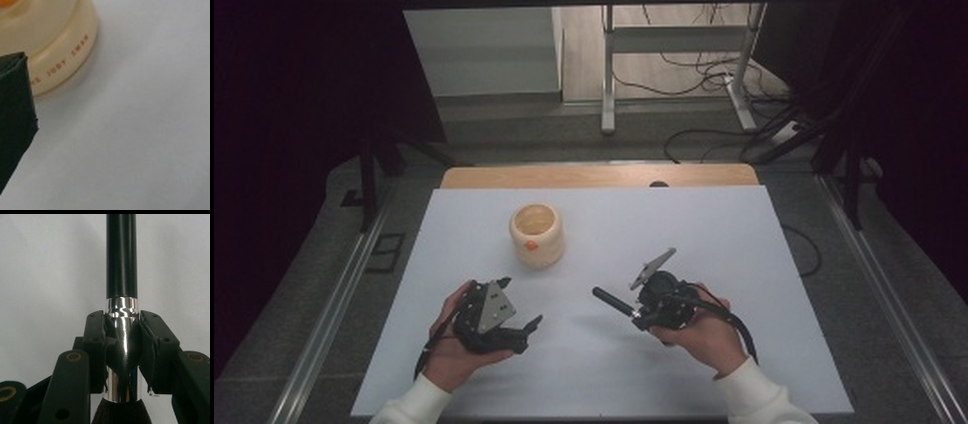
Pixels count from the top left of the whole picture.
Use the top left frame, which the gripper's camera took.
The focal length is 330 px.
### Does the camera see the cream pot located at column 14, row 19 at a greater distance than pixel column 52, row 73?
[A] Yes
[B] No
B

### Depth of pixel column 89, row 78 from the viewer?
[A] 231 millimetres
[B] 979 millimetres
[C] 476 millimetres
A

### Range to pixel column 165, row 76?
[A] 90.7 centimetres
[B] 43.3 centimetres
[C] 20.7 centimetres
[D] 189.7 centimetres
C

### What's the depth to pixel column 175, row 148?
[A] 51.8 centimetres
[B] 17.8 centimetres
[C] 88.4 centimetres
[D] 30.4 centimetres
B

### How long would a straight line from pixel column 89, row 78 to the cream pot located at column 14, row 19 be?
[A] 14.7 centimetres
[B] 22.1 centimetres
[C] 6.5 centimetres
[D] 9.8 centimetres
C

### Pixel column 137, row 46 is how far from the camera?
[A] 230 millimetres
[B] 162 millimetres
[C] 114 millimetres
A

